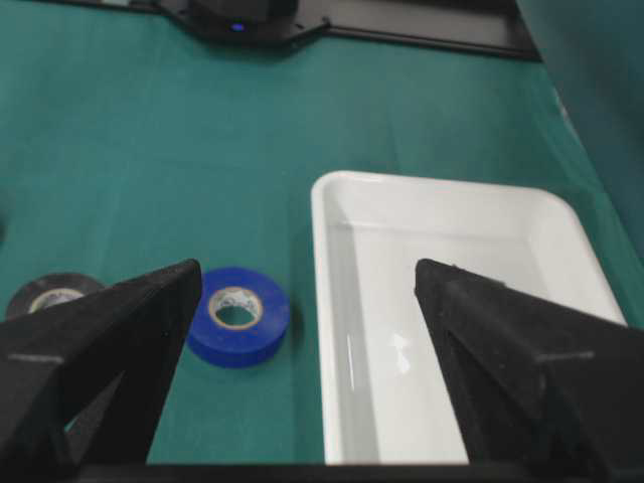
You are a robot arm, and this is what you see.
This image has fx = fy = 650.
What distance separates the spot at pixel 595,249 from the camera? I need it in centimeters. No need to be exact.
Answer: Somewhere near 57cm.
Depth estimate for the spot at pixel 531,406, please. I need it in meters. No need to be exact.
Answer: Its depth is about 0.09m.
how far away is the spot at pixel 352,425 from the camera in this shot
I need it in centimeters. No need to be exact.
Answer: Its depth is about 41cm.
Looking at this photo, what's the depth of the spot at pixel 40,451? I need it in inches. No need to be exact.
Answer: I'd estimate 3in.
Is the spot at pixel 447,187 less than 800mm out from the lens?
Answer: Yep.
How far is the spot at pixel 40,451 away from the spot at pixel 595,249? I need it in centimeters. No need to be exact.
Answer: Estimated: 57cm.
